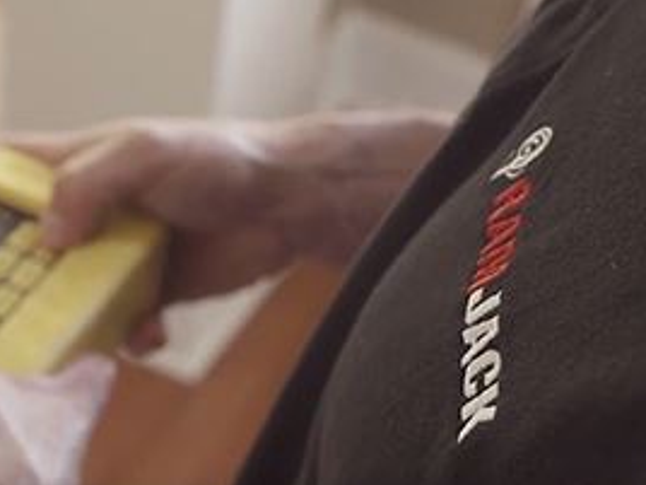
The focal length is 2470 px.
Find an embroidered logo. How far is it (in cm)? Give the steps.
Position in the image: (490, 285)
Edge pixels: (461, 442), (529, 136)
Size in the image = sqrt((529 - 461)^2 + (442 - 136)^2) = 313 px
Actual size: about 8.7 cm
Distance from the camera = focal length * actual size / size in the image = 2470 * 8.7 / 313 = 68.7 cm
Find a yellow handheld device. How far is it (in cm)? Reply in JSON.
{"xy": [8, 269], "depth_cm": 86.9}
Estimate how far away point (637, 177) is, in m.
0.660
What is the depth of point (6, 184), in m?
0.893
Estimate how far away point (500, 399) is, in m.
0.656
